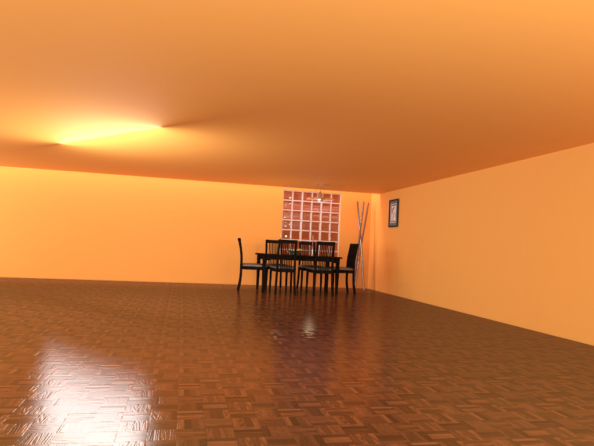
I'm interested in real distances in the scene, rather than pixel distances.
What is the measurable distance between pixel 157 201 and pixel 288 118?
5215 mm

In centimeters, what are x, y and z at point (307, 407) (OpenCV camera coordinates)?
(5, 81, 226)

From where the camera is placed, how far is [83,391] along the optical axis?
2.34 meters

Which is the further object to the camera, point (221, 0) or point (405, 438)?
point (221, 0)

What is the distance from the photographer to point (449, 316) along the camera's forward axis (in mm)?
5853

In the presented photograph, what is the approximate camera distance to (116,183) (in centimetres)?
860

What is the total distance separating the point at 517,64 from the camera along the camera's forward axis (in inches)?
107

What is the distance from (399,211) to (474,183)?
7.15 ft

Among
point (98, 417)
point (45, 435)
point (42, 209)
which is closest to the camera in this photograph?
point (45, 435)

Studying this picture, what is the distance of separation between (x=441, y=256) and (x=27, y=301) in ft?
16.4

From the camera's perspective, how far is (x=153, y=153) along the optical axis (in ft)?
19.7

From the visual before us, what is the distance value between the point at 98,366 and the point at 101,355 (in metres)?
0.28

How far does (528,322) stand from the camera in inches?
201

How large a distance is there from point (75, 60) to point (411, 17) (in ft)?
6.30

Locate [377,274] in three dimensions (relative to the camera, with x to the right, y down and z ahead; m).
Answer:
(1.42, 0.91, 9.05)

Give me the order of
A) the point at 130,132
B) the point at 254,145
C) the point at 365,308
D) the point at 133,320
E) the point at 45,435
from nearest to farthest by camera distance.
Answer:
the point at 45,435
the point at 133,320
the point at 130,132
the point at 254,145
the point at 365,308

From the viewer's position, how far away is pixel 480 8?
2.11 meters

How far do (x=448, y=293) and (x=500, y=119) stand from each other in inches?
131

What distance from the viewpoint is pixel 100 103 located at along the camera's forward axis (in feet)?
12.8

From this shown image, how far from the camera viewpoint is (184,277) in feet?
28.8

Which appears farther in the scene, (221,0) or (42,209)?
(42,209)

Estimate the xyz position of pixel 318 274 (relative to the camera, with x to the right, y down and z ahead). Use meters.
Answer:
(0.38, 0.93, 9.30)

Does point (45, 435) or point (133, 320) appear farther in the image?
point (133, 320)
